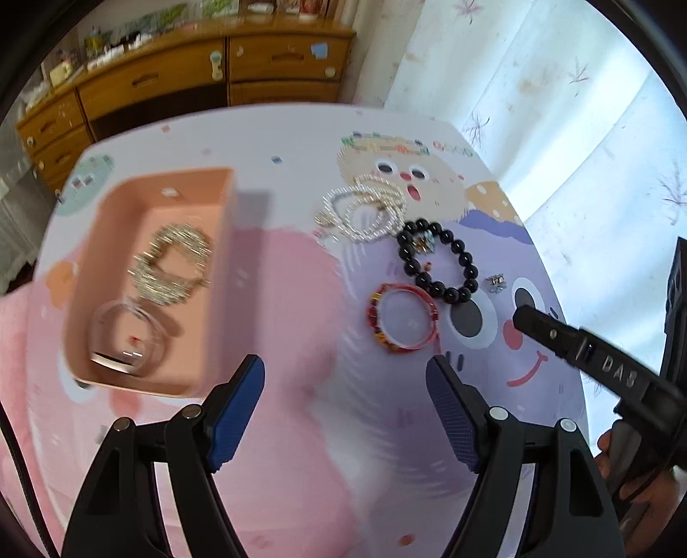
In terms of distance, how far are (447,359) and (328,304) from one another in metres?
0.113

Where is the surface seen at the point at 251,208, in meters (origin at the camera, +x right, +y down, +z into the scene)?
(-0.086, -0.078, 0.233)

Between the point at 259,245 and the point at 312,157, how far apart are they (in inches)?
5.24

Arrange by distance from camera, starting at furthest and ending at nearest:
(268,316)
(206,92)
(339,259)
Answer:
(206,92)
(339,259)
(268,316)

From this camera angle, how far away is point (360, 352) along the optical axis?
0.656 feet

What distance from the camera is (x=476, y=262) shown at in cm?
26.3

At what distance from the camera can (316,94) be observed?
641mm

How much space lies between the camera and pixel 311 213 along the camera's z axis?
0.797ft

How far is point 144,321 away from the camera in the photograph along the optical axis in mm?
169

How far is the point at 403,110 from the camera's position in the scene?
425mm

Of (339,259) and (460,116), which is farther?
(460,116)

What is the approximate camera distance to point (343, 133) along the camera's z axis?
1.014 feet

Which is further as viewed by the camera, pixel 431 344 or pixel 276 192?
pixel 276 192

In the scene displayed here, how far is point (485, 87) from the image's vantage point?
297mm

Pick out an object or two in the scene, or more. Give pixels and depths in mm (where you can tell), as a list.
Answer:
- gold bracelet (174, 266)
- small charm (496, 283): 254 mm
- peach tray (223, 206): 172 mm
- thin silver bangle (129, 335)
- black bead bracelet (438, 262)
- pearl bracelet (365, 210)

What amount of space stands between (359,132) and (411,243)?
192 mm

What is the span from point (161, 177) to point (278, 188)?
118mm

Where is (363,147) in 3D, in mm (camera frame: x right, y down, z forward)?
(27, -183, 303)
